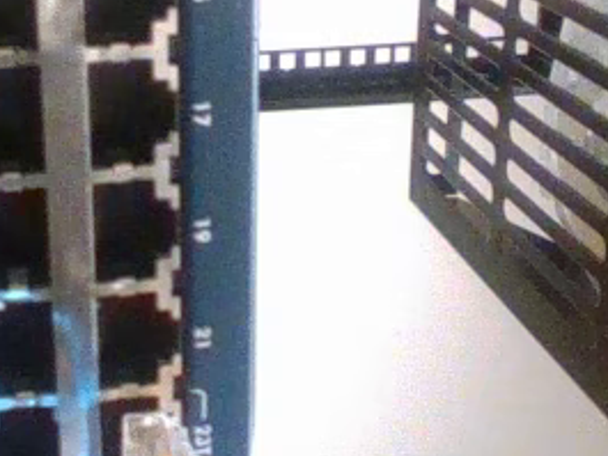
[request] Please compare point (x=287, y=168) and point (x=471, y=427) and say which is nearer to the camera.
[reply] Point (x=287, y=168)
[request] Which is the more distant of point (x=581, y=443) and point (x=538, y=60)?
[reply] Point (x=581, y=443)
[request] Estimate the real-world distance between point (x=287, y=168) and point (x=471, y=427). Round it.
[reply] About 125 cm
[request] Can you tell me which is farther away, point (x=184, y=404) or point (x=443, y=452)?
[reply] Point (x=443, y=452)
